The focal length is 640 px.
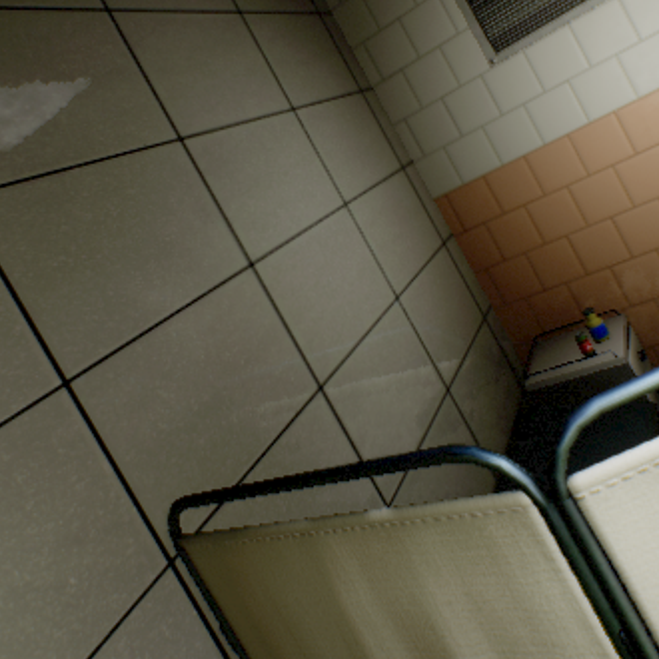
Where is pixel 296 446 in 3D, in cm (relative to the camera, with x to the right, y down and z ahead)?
(-10, 34, 209)

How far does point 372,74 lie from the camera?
3.51m

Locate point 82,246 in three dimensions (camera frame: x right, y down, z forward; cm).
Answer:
(-64, -23, 166)

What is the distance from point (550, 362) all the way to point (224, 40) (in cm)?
226

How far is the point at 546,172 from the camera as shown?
3.35 metres

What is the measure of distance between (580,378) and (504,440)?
0.49 meters

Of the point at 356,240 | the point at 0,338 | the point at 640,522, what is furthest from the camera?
the point at 356,240

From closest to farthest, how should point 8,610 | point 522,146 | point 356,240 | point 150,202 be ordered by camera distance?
point 8,610, point 150,202, point 356,240, point 522,146

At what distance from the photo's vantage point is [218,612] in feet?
5.12

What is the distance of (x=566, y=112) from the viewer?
3176 mm

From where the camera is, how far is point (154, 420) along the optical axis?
169 cm

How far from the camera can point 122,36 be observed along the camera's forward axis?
6.58 ft

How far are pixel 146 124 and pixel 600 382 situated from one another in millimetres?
2377

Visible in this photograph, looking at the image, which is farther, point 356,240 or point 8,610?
point 356,240

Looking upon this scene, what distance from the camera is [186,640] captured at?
160 cm

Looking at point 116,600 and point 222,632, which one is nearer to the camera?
point 116,600

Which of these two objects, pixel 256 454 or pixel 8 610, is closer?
pixel 8 610

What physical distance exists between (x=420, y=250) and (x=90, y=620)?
232 cm

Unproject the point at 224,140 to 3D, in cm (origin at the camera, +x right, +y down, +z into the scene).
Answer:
(-39, -70, 227)

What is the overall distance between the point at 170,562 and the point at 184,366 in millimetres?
483

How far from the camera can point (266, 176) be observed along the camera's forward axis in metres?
2.41

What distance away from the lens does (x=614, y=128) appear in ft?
10.2

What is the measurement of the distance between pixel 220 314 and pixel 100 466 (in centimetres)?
60
